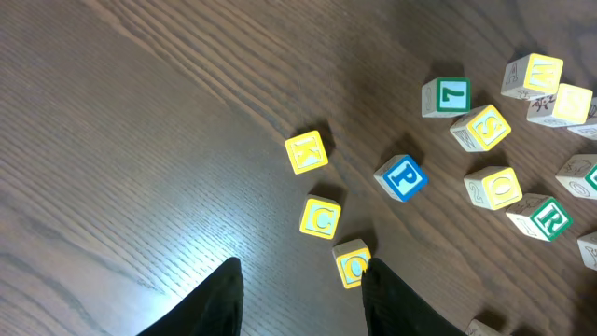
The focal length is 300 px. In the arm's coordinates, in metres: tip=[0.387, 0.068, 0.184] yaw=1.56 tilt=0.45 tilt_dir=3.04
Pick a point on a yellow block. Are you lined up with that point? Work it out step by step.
Yellow block: at (305, 149)
Spot straight below the gripper: (290, 202)
Offset right in the picture ≈ 0.012 m
Offset up in the picture ≈ 0.048 m
Picture right, in the arm's axes = (cos(yaw), sin(yaw)) = (cos(1.56), sin(1.56)) = (0.011, 1.000)
Picture up, in the arm's axes = (-sin(yaw), cos(yaw)) = (-1.000, 0.011)
Move = offset right × picture right + offset up × picture up = 0.012 × (0.011, 1.000) + 0.048 × (-1.000, 0.011) = (-0.048, 0.013) m
Target = tip + move = (0.387, 0.068) + (-0.048, 0.013) = (0.339, 0.081) m
Length of the move = √((-0.048)² + 0.013²) = 0.050 m
Lined up (within 0.02 m)? 0.050 ≥ 0.02, so no
